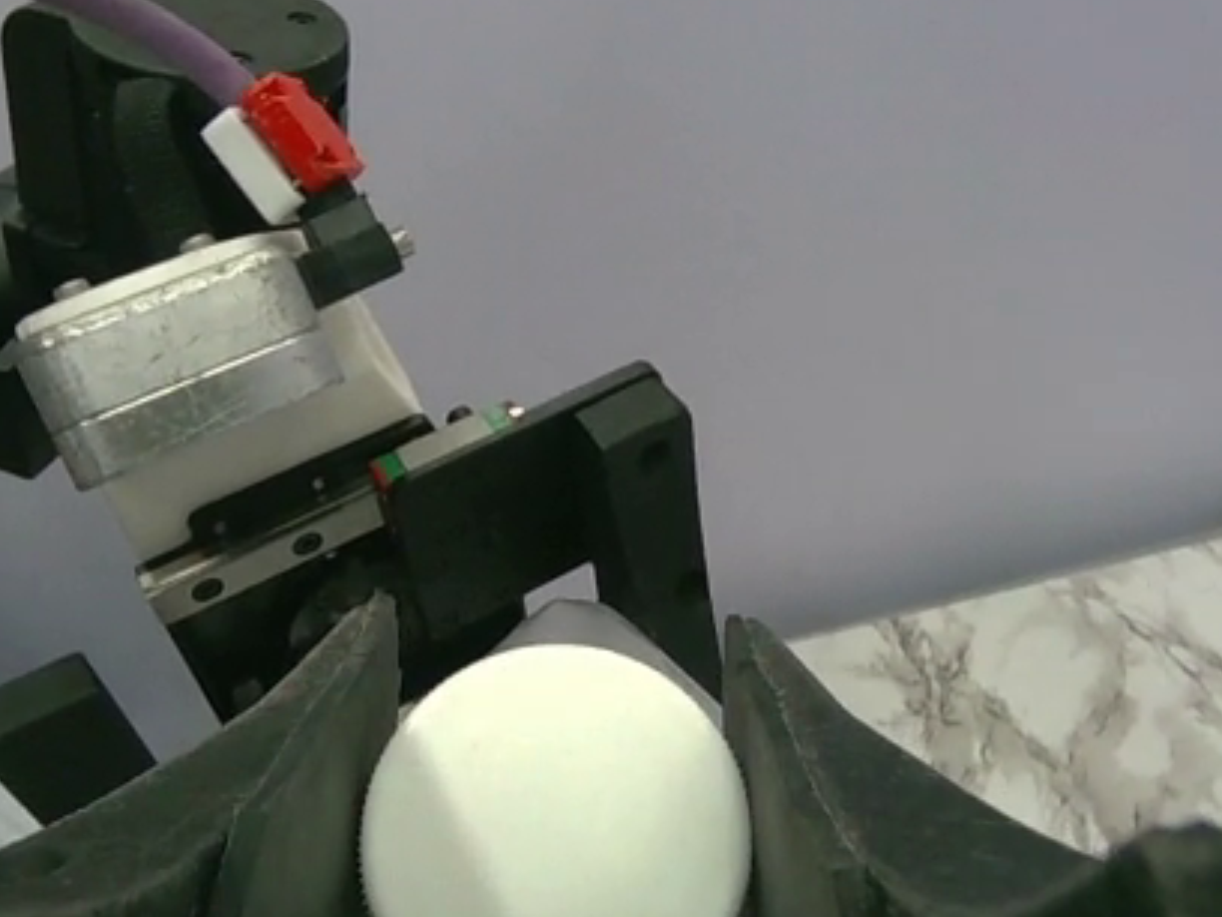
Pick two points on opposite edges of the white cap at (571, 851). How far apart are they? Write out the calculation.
True size: about 3.8 cm
Edge pixels: (363, 851), (750, 851)
Size in pixels = 750 - 363 = 387 px
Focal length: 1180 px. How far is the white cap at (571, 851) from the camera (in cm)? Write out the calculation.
Distance from the camera = focal length * true size / size in pixels = 1180 * 3.8 / 387 = 11.6 cm
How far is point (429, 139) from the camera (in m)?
0.636
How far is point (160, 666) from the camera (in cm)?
79.1
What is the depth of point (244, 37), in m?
0.244
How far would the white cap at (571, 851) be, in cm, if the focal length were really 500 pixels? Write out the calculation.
Distance from the camera = focal length * true size / size in pixels = 500 * 3.8 / 387 = 4.9 cm
